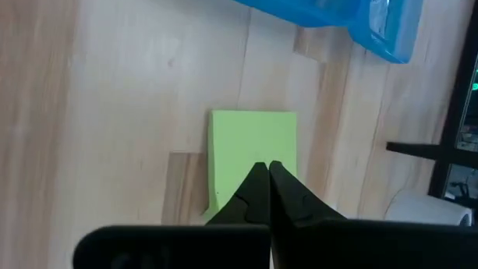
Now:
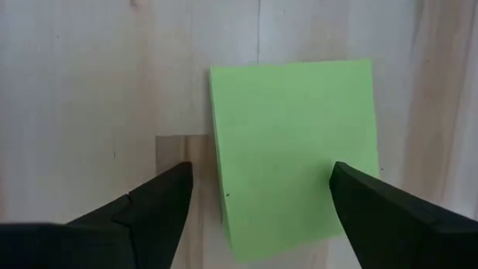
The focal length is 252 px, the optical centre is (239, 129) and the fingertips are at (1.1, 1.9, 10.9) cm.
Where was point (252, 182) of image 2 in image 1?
[227, 184]
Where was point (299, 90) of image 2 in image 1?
[258, 128]
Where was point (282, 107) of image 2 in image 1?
[248, 137]
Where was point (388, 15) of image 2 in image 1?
[305, 88]
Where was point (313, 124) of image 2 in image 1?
[263, 148]
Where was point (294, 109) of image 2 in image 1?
[254, 139]
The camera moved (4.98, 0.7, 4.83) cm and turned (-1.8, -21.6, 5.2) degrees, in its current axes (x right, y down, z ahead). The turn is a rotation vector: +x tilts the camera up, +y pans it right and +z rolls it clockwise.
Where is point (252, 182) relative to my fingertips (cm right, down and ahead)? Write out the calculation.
Match in image 1: (227, 184)
Lens distortion: small
With the camera's turn undone = (227, 184) rotated by (1.8, 21.6, -5.2) degrees = (330, 175)
Parallax in x = 330 - 252 = 78 px
Pixels from centre = 330 - 239 = 91 px
Depth = (focal length * move right - pixels from centre * move ahead) / parallax = (252 * 4.98 - 91 * 4.83) / 78 = (1254.96 - 439.53) / 78 = 815.43 / 78 = 10.5 cm
Right of the camera = (x - centre x) * depth / focal length = (252 - 239) * 10.5 / 252 = 0.5 cm
Down from the camera = (y - centre y) * depth / focal length = (182 - 129) * 10.5 / 252 = 2.2 cm
Offset = (right, down, depth) - fingertips = (0.5, 2.2, 10.5) - (1.1, 1.9, 10.9) = (-0.6, 0.3, -0.4) cm
Between the fingers? yes
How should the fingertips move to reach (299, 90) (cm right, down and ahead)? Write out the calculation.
Match in image 1: (258, 128)
Lens distortion: small
With the camera's turn undone = (258, 128) rotated by (1.8, 21.6, -5.2) degrees = (361, 113)
Parallax in x = 361 - 299 = 62 px
Pixels from centre = 361 - 239 = 122 px
Depth = (focal length * move right - pixels from centre * move ahead) / parallax = (252 * 4.98 - 122 * 4.83) / 62 = (1254.96 - 589.26) / 62 = 665.7 / 62 = 10.7 cm
Right of the camera = (x - centre x) * depth / focal length = (299 - 239) * 10.7 / 252 = 2.5 cm
Down from the camera = (y - centre y) * depth / focal length = (90 - 129) * 10.7 / 252 = -1.7 cm
Offset = (right, down, depth) - fingertips = (2.5, -1.7, 10.7) - (1.1, 1.9, 10.9) = (1.4, -3.6, -0.2) cm
Between the fingers? no
